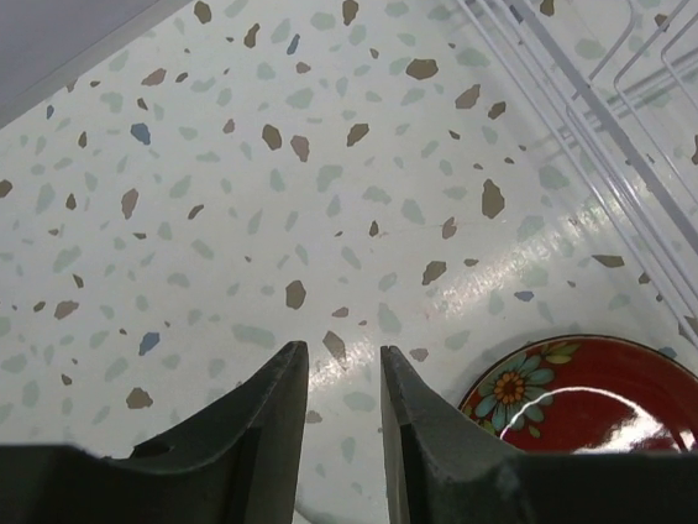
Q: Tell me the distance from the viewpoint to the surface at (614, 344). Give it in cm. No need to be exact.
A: It's roughly 26 centimeters from the lens.
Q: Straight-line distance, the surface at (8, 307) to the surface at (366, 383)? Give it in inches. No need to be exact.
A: That's roughly 11 inches.
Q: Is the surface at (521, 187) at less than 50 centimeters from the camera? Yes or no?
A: yes
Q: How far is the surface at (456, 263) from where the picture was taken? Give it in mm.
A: Somewhere near 300 millimeters.
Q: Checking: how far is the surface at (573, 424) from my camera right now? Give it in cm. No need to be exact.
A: Looks like 26 centimeters.
